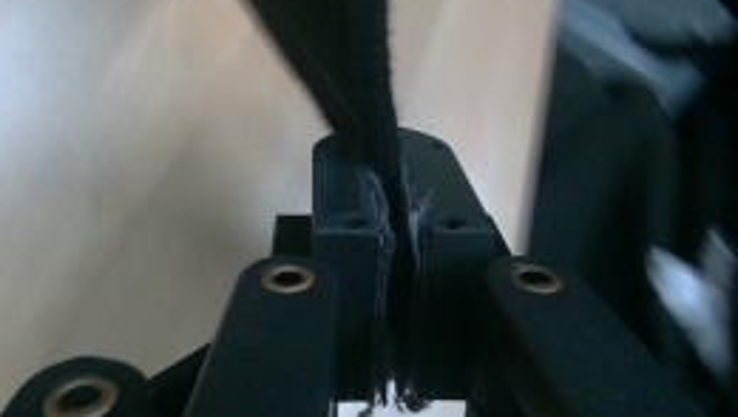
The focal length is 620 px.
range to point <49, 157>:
0.160m.
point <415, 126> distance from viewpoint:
0.216m.
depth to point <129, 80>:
0.179m.
